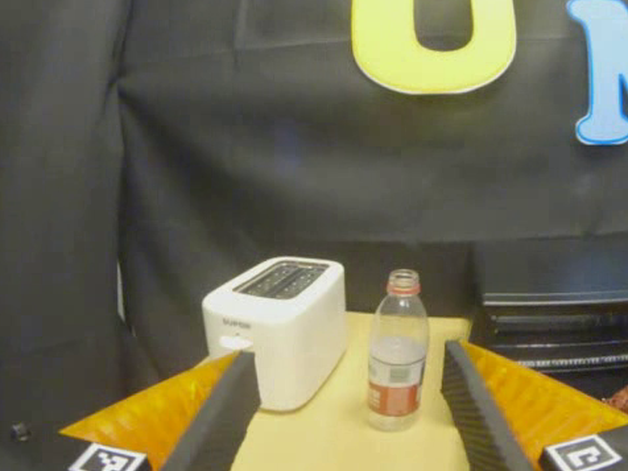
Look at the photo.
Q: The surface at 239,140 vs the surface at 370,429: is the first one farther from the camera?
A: yes
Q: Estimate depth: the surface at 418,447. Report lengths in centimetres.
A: 43 cm
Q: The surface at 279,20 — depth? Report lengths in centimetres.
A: 74 cm
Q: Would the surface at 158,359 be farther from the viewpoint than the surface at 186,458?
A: yes
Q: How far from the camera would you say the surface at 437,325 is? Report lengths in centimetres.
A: 75 cm
